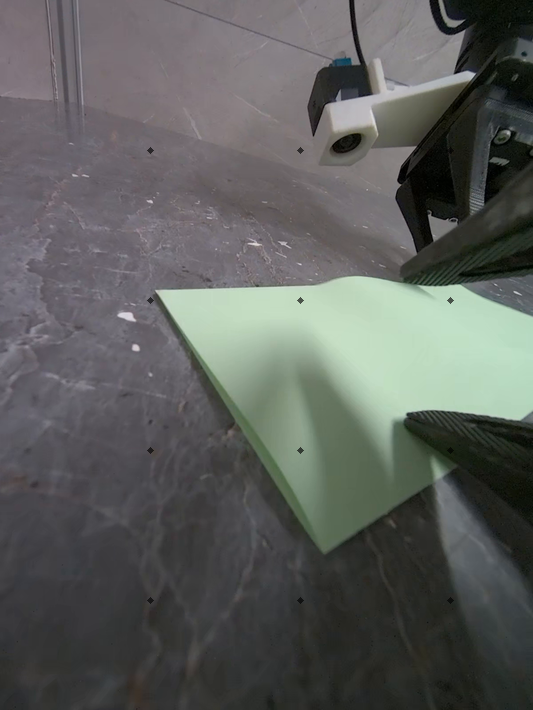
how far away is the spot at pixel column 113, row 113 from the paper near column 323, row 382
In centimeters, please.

roughly 74.6cm

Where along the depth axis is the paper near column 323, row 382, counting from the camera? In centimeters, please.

The depth is 10.0cm.

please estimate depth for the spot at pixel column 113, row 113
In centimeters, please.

57.1cm from the camera.

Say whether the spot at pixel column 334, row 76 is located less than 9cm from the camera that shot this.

No.

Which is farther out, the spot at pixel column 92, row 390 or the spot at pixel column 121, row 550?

The spot at pixel column 92, row 390 is the more distant one.

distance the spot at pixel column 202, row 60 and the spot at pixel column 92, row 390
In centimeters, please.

My estimate is 72.7cm.

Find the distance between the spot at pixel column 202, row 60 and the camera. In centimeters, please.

Around 53.5cm.

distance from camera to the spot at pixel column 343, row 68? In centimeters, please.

It's about 17.9cm away.

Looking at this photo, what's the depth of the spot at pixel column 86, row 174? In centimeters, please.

20.8cm, roughly.

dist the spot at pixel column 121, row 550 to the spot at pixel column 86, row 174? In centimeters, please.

About 24.8cm.

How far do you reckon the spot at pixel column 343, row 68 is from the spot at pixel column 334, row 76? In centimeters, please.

Approximately 0.7cm.

